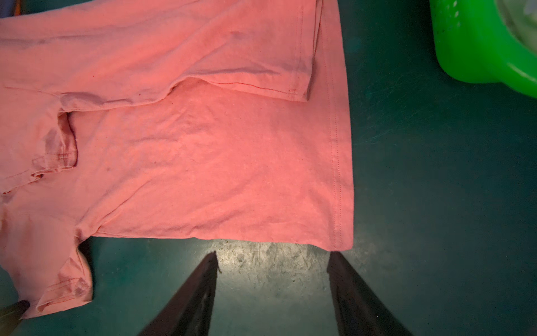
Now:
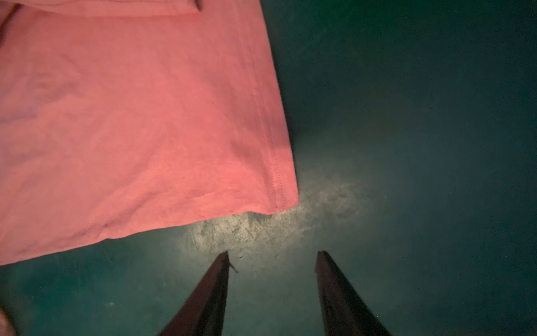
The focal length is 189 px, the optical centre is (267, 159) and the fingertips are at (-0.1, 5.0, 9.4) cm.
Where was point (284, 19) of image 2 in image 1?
[363, 117]
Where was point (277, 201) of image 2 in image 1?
[336, 242]
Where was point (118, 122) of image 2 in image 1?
[229, 156]
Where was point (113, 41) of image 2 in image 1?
[243, 106]
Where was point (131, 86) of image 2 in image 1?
[246, 135]
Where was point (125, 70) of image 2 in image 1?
[246, 124]
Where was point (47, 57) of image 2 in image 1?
[196, 106]
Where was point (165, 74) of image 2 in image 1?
[273, 133]
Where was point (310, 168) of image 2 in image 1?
[365, 222]
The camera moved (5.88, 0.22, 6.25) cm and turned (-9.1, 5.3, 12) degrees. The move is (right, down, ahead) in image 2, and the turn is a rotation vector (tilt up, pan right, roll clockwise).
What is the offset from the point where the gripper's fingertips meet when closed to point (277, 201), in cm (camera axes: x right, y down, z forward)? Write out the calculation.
In image 1: (336, 242)
Lens distortion: small
Corrected for the turn = (336, 242) rotated by (9.1, -5.3, -12) degrees = (325, 194)
Disparity in x = 325 - 277 = 48 px
Pixels from centre = 325 - 267 = 58 px
Depth = (focal length * move right - pixels from centre * move ahead) / disparity = (189 * 5.88 - 58 * 6.25) / 48 = (1111.32 - 362.5) / 48 = 748.82 / 48 = 15.6 cm
Right of the camera ≈ 0.8 cm
Down from the camera ≈ 3.2 cm
From the fingertips = (right, down, depth) - fingertips = (0.8, 3.2, 15.6) - (-0.1, 5.0, 9.4) = (0.9, -1.8, 6.2) cm
Would closing now pinch that exact spot? no
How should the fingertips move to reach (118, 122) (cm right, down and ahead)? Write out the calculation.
In image 1: (229, 156)
Lens distortion: small
Corrected for the turn = (229, 156) rotated by (9.1, -5.3, -12) degrees = (207, 136)
Disparity in x = 207 - 118 = 89 px
Pixels from centre = 207 - 267 = -60 px
Depth = (focal length * move right - pixels from centre * move ahead) / disparity = (189 * 5.88 - (-60) * 6.25) / 89 = (1111.32 - (-375)) / 89 = 1486.32 / 89 = 16.7 cm
Right of the camera ≈ -13.3 cm
Down from the camera ≈ -3.1 cm
From the fingertips = (right, down, depth) - fingertips = (-13.3, -3.1, 16.7) - (-0.1, 5.0, 9.4) = (-13.2, -8.1, 7.3) cm
Would closing now pinch that exact spot? no
